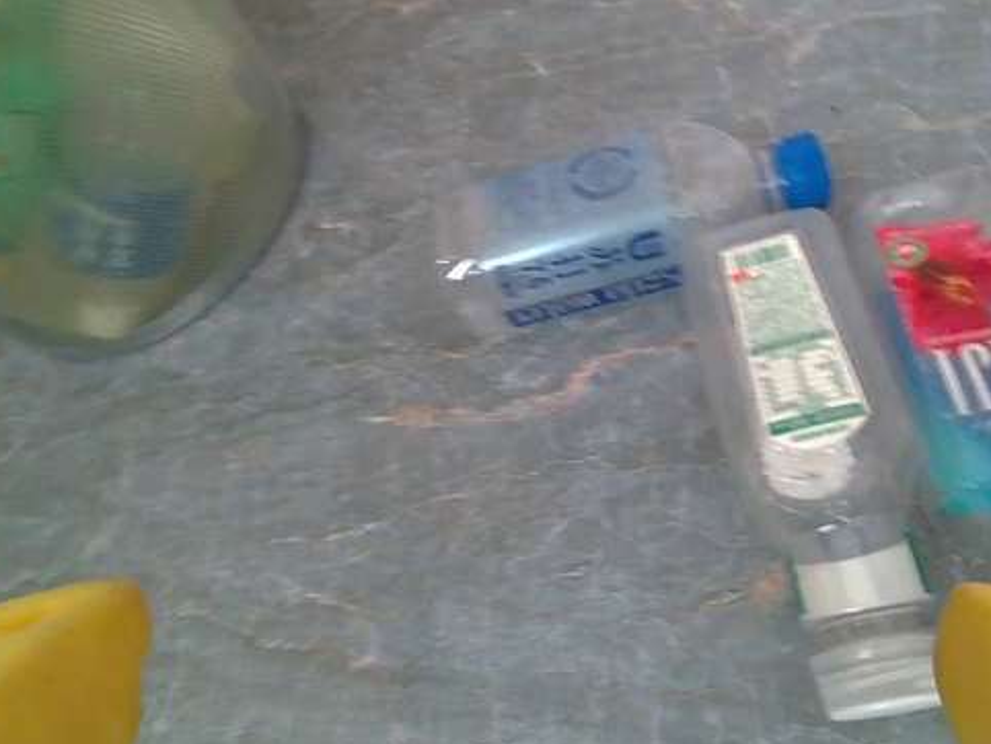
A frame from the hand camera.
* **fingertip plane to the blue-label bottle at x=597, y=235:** 22.4 cm
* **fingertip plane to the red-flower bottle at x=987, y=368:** 14.6 cm
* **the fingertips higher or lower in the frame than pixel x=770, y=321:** lower
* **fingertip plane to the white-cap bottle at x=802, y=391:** 14.9 cm
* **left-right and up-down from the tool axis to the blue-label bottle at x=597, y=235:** 2.0 cm to the right and 3.4 cm down
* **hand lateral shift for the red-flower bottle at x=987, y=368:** 13.6 cm to the right
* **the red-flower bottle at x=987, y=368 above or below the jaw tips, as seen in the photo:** above
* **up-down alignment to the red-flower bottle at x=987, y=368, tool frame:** 4.8 cm down
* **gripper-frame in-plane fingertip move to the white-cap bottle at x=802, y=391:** 8.1 cm to the right and 5.8 cm down
